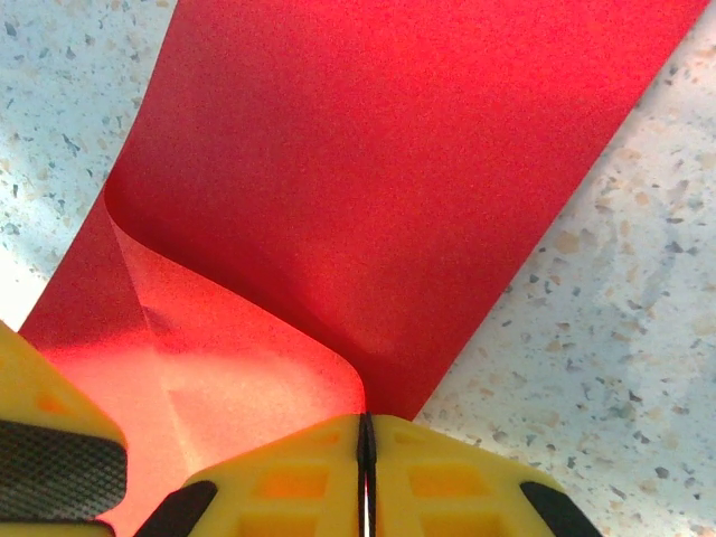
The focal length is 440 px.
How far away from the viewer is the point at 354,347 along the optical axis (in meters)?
0.099

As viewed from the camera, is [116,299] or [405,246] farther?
[116,299]

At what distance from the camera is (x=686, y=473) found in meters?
0.083

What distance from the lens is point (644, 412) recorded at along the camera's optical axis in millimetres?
83

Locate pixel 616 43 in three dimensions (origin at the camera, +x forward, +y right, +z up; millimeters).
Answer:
(74, 44, 39)

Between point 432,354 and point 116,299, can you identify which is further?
point 116,299

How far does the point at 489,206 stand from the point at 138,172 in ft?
0.277

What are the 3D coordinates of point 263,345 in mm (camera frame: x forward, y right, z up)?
(104, -23, -17)

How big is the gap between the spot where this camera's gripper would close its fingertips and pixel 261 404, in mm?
29

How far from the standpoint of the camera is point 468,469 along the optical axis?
0.219 feet

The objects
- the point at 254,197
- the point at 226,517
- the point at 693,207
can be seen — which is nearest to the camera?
the point at 226,517

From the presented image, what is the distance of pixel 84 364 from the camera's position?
0.124 meters

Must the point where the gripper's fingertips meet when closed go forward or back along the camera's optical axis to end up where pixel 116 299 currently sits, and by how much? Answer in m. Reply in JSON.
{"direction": "forward", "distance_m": 0.023}

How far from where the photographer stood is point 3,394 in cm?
6.8

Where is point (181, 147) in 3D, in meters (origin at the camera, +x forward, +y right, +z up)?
(0.104, -0.042, 0.030)

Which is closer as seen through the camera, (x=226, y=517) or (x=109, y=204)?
(x=226, y=517)

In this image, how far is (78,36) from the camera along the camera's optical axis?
0.109 m

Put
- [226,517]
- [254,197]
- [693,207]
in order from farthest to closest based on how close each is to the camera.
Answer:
[254,197]
[693,207]
[226,517]

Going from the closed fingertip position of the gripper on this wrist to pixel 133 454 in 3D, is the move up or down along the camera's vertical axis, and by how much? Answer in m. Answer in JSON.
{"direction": "down", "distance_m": 0.018}

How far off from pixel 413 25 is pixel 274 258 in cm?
5.6

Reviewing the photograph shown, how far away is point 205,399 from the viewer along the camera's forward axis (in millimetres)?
112

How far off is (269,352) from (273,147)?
4.7 centimetres

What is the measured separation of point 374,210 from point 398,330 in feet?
0.086

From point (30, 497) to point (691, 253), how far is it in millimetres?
114

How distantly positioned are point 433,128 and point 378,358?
0.050 m

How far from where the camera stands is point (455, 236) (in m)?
0.088

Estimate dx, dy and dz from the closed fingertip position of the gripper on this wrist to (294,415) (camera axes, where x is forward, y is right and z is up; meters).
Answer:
(0.012, -0.017, 0.000)
